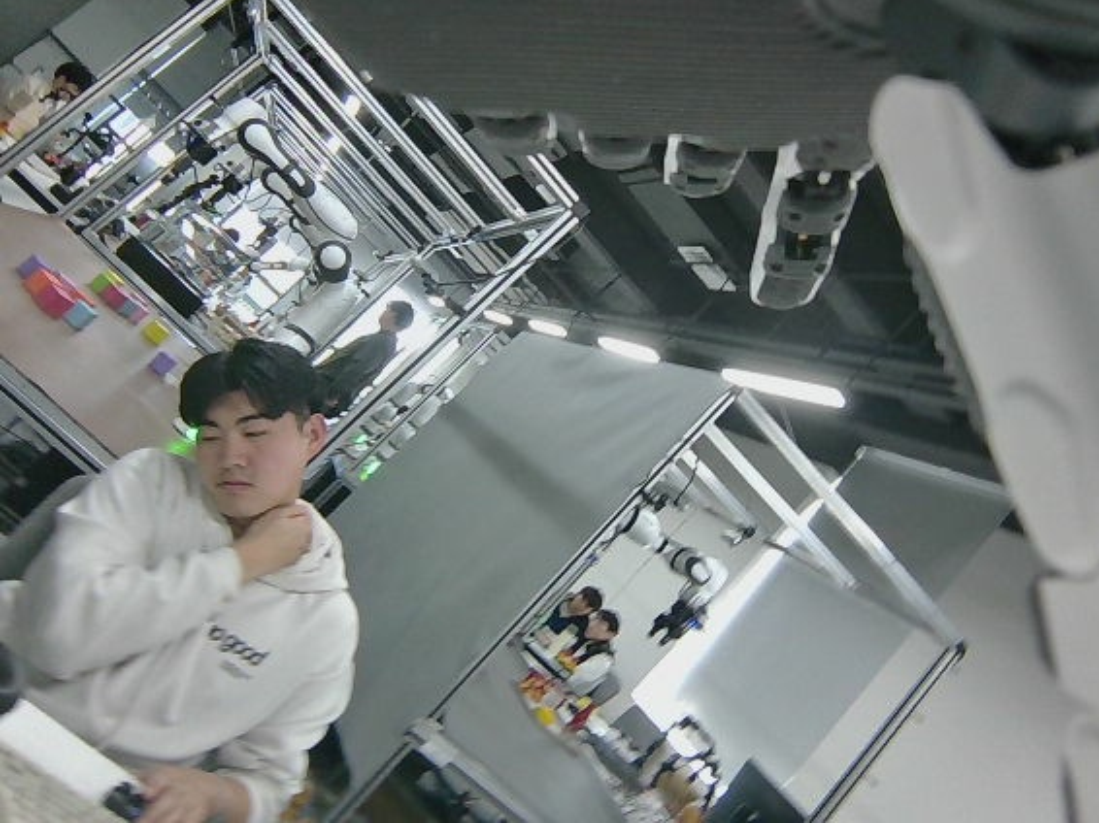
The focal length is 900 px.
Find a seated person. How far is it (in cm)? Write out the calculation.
Location: (185, 612)
Edges: (100, 474), (348, 704)
Size in pixels = sqrt((348 - 100)**2 + (704 - 474)**2) = 338 px
Actual size ~ 53.0 cm
Distance = focal length * actual size / size in pixels = 900 * 53.0 / 338 = 141.1 cm
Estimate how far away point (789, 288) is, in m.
0.249
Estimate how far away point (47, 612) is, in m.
1.208
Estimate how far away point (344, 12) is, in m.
0.091
